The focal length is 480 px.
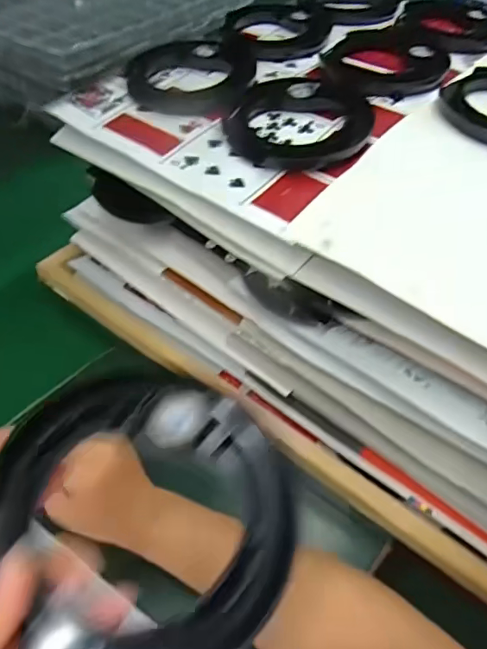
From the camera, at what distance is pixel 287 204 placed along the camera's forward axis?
37.7 centimetres

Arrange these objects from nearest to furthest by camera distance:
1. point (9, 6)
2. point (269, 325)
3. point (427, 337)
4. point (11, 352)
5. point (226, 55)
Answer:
point (427, 337), point (269, 325), point (226, 55), point (11, 352), point (9, 6)

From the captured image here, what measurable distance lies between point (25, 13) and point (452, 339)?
2.889 feet

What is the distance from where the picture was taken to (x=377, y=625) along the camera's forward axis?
0.963 feet

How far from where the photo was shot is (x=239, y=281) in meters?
0.41

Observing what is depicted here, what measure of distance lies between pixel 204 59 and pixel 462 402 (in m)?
0.42

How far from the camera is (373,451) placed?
1.306 ft

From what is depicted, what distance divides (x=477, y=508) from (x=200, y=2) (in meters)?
0.93

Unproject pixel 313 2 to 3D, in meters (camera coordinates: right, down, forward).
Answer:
(0.089, -0.412, 0.622)

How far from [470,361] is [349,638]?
19.5 centimetres

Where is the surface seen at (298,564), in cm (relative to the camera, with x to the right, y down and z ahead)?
(3.6, 15.6, 31.2)

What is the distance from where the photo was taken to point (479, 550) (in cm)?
36.7

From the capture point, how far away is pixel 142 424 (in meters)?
0.23

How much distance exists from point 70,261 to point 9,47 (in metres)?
0.49

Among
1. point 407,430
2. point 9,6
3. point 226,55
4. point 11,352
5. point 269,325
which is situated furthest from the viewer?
point 9,6

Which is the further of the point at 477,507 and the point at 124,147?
the point at 124,147

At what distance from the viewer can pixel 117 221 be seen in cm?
48.2

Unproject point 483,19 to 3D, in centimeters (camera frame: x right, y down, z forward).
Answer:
(28.8, -36.5, 58.1)

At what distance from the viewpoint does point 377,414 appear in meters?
0.38

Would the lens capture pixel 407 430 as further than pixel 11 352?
No

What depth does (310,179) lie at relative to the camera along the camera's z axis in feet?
1.30

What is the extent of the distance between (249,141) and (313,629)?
37.8 centimetres

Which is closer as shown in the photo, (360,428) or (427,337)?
(427,337)
